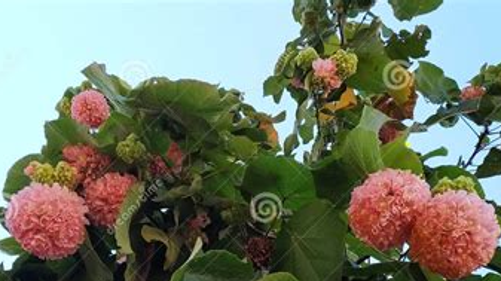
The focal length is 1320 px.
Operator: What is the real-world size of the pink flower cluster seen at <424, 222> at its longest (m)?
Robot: 0.19 m.
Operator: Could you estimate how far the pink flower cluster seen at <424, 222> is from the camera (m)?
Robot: 1.62 m.
